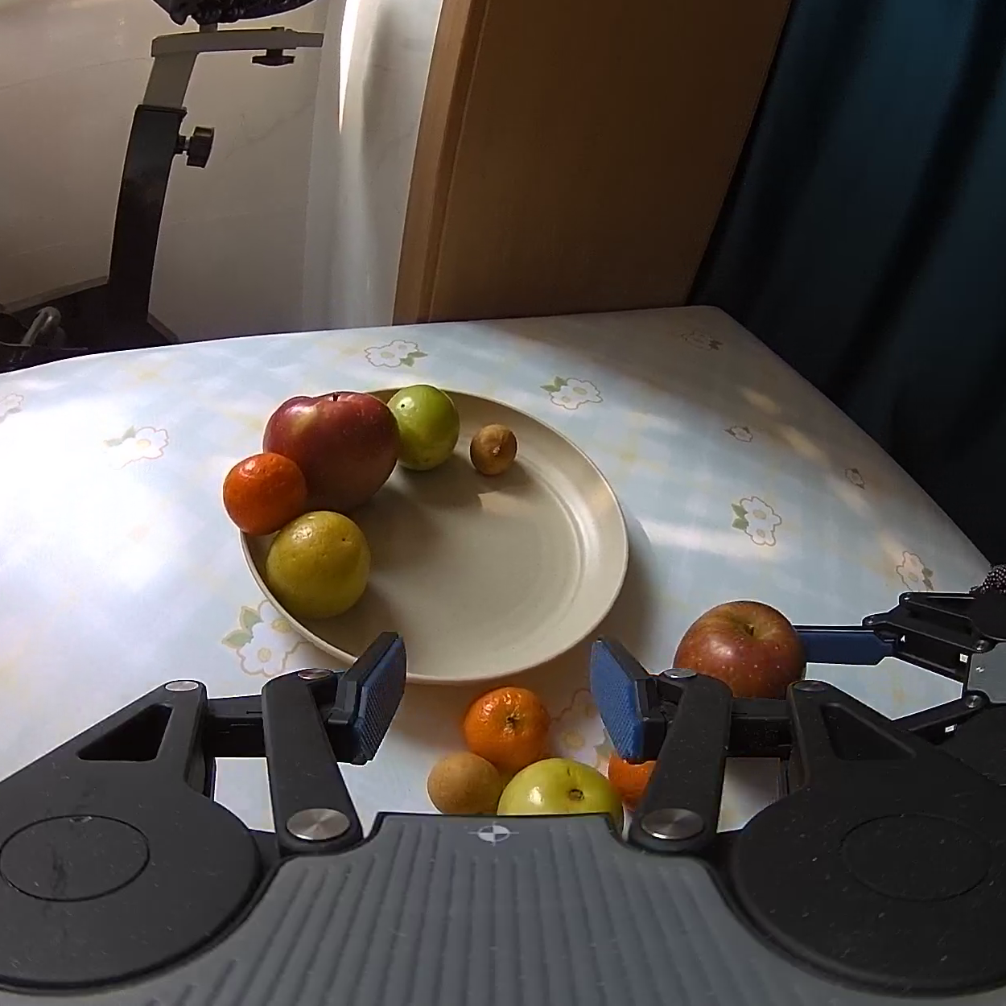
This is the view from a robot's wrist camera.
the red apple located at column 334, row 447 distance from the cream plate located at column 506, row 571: 0.11 meters
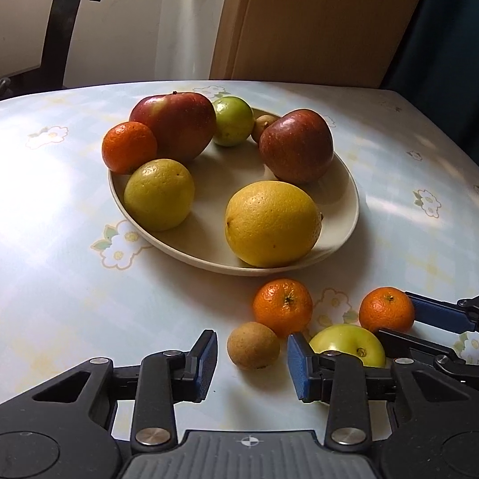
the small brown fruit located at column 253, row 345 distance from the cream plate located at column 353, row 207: 0.14 meters
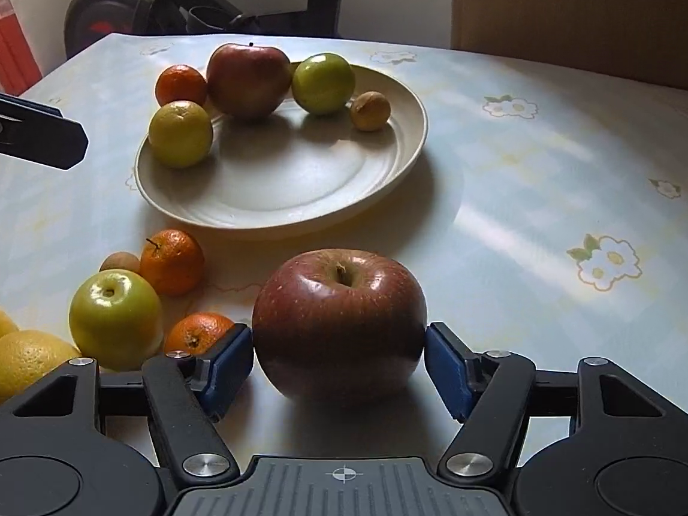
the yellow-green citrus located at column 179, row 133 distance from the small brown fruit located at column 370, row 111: 0.13 meters
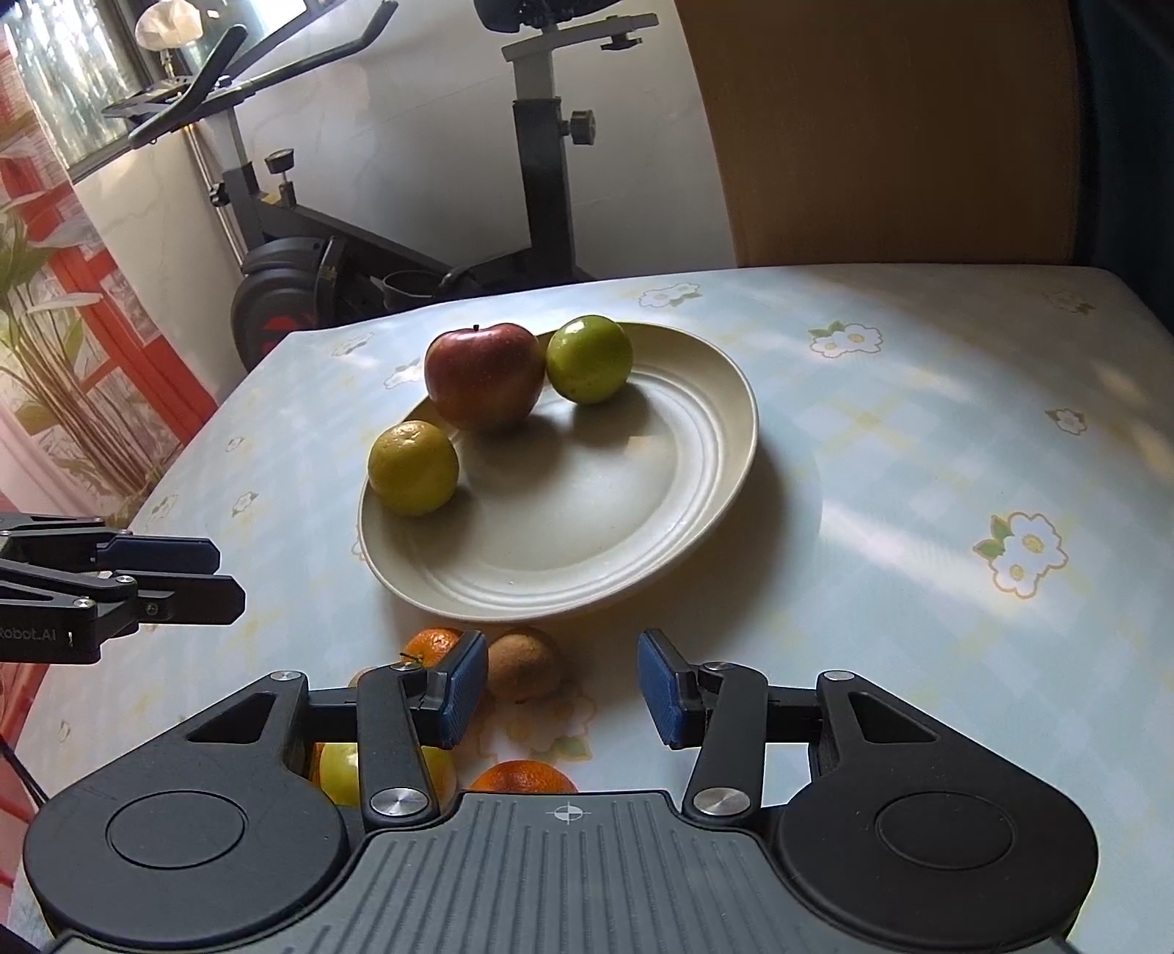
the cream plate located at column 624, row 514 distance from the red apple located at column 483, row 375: 0.10 meters
